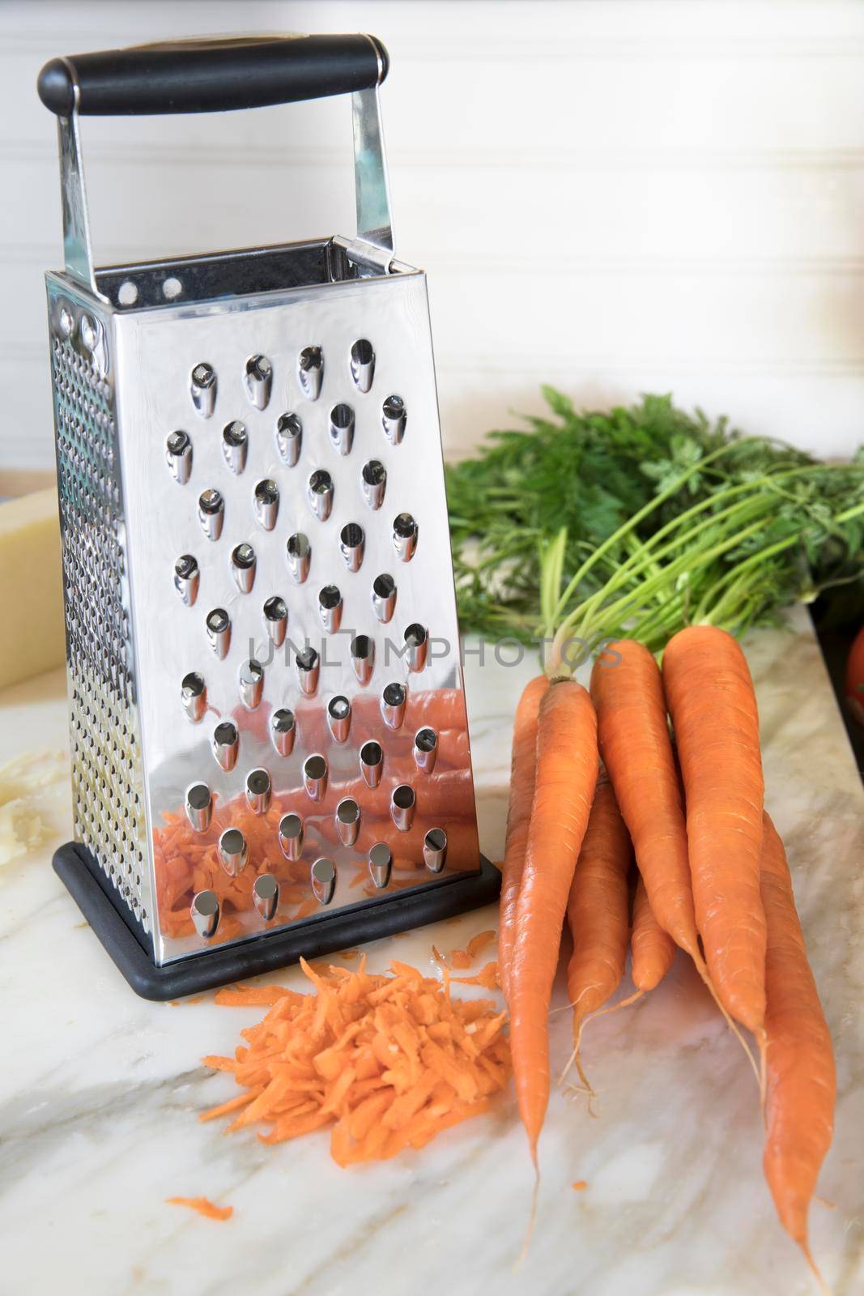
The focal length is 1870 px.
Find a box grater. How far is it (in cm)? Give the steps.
Pixel: (253, 560)
Edges: (220, 42), (278, 962)
Span in pixels = √((278 − 220)² + (962 − 42)²) = 922 px
Actual span ≈ 24.2 cm
Depth = focal length × actual span / span in pixels = 1870 × 24.2 / 922 = 49.1 cm
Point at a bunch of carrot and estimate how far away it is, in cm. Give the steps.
Pixel: (675, 880)
Edges: (597, 662), (810, 1259)
Span in pixels = √((810 − 597)² + (1259 − 662)²) = 634 px
Actual span ≈ 17.4 cm
Depth = focal length × actual span / span in pixels = 1870 × 17.4 / 634 = 51.3 cm
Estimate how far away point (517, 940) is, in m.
0.49
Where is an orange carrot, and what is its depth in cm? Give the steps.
Pixel: (548, 885)
Edges: (533, 1157), (572, 679)
Span in pixels = √((572 − 533)² + (1157 − 679)²) = 480 px
Actual span ≈ 13.1 cm
Depth = focal length × actual span / span in pixels = 1870 × 13.1 / 480 = 51.0 cm
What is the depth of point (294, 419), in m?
0.47
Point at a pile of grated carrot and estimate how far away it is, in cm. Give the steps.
Pixel: (363, 1059)
Edges: (207, 1064), (508, 1051)
Span in pixels = √((508 − 207)² + (1064 − 1051)²) = 301 px
Actual span ≈ 7.5 cm
Depth = focal length × actual span / span in pixels = 1870 × 7.5 / 301 = 46.6 cm
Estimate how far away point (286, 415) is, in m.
0.47
